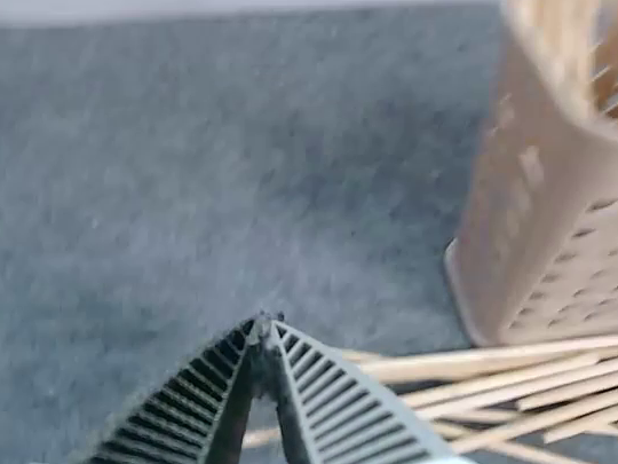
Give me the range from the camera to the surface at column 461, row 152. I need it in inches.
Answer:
12.9in.
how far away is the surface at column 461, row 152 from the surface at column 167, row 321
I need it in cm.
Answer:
20.4cm.
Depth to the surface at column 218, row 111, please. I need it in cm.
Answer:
37.1cm.
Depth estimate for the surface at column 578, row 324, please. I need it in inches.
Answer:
9.1in.
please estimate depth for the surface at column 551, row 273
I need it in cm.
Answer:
18.6cm.
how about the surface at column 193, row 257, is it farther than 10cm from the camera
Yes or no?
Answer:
Yes.
